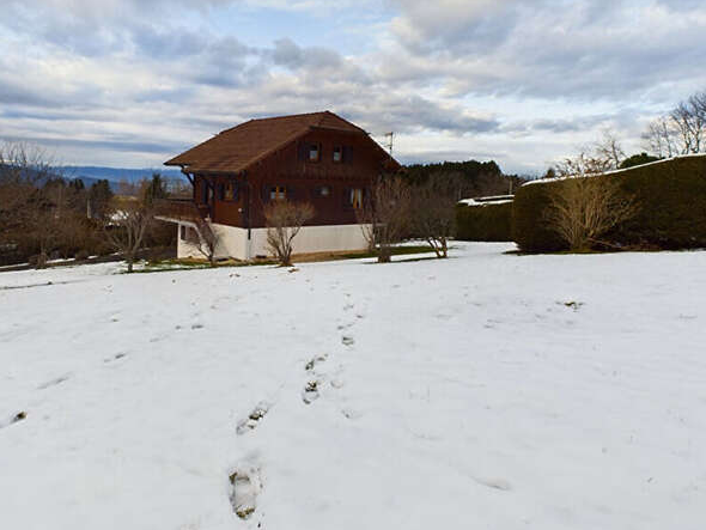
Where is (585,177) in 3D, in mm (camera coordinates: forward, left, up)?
(13746, -6507, 2687)

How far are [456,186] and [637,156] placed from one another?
17.8m

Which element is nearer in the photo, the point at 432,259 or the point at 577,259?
the point at 577,259

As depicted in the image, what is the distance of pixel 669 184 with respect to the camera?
13.0 metres

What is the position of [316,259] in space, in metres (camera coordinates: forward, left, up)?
(21.53, 1.98, 0.48)

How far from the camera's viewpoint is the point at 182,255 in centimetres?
2504

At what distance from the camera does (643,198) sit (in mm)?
13468

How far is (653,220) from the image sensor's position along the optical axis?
13389mm

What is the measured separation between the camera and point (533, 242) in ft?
50.1

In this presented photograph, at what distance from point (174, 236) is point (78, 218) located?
5.99 meters

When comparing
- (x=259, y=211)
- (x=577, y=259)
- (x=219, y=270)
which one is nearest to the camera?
(x=577, y=259)

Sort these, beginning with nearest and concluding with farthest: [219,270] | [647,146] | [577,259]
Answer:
[577,259] < [219,270] < [647,146]

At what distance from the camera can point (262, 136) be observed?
23748mm

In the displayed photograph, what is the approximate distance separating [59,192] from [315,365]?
1059 inches

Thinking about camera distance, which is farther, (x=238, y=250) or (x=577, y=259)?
(x=238, y=250)

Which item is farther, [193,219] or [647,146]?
[647,146]

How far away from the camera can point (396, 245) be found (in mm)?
24949

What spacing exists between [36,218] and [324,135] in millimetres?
15220

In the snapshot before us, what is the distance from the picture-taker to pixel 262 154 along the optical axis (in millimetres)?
20557

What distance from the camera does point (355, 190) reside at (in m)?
25.0

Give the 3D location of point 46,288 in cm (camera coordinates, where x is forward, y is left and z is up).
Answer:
(1238, 925, -67)

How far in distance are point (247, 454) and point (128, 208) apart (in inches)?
790

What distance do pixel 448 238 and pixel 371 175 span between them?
17.9 feet
